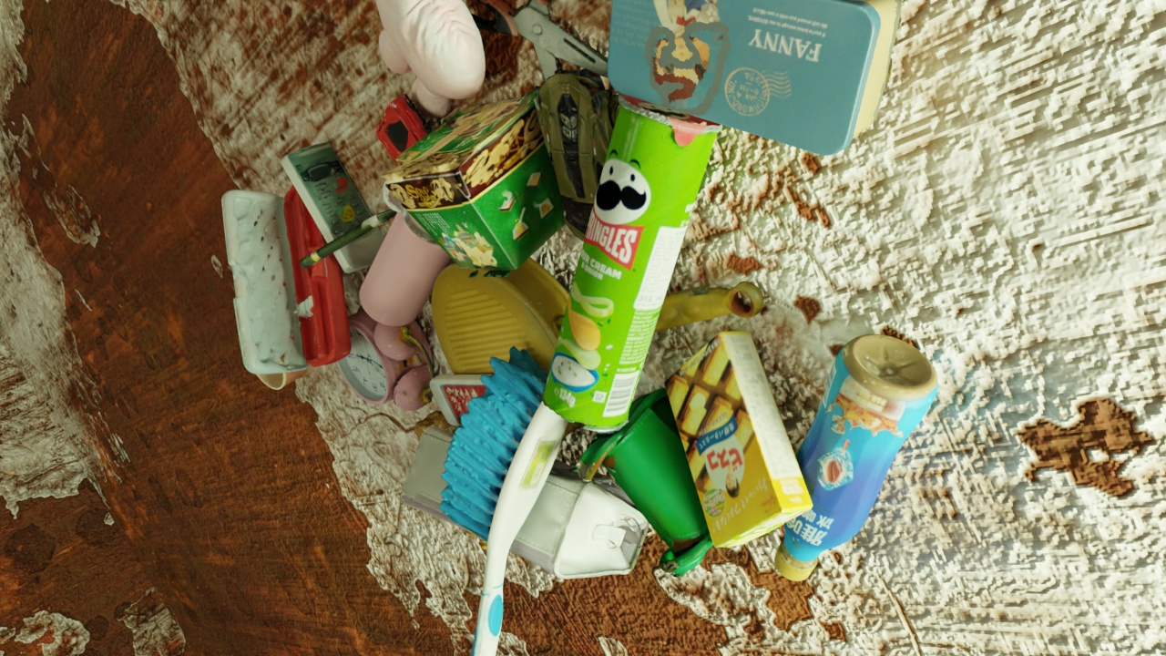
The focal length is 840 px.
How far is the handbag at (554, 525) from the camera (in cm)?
80.3
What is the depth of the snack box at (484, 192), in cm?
67.1
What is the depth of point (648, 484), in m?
0.641
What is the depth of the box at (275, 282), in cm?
88.5
